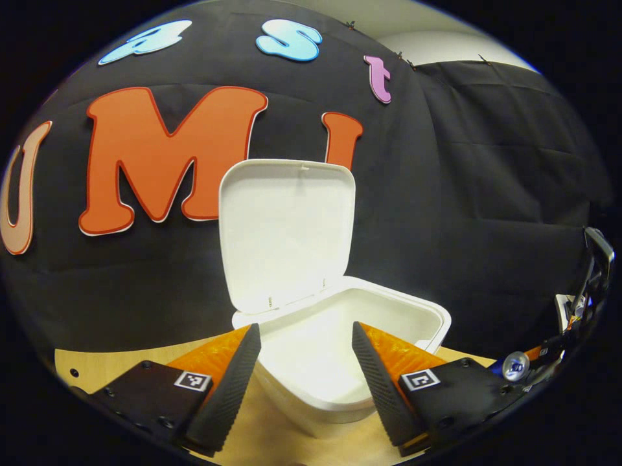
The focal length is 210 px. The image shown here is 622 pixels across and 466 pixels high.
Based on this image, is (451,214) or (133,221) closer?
(133,221)

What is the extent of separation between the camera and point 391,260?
2.574 ft

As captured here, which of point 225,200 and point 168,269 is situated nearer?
point 225,200

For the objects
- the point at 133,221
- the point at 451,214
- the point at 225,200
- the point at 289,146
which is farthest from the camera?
the point at 451,214

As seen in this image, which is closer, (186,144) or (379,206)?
(186,144)

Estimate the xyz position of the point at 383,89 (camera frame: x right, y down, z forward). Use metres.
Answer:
(0.284, -0.626, 0.579)

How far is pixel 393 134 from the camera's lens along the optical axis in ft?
2.173

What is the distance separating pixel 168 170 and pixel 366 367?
46.6cm

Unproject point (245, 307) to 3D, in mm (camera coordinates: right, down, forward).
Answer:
(-93, 120, 270)

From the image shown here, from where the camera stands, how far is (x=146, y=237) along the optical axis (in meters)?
0.348

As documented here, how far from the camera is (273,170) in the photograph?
0.257m

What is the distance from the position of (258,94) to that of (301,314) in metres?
0.529

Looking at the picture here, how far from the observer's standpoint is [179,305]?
1.414ft

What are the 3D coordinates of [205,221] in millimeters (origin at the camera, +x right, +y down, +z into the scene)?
(-238, -30, 424)

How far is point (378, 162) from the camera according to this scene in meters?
0.675

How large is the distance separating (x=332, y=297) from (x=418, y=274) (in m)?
0.643

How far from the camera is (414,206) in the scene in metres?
0.728

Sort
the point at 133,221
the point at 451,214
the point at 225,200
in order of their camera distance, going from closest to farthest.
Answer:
the point at 225,200, the point at 133,221, the point at 451,214

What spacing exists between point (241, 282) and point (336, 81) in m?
0.668

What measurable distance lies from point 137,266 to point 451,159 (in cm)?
109.4

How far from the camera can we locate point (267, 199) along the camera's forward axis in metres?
0.265

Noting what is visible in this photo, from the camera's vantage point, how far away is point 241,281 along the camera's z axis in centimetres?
26.8

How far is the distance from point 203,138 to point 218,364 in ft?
1.477
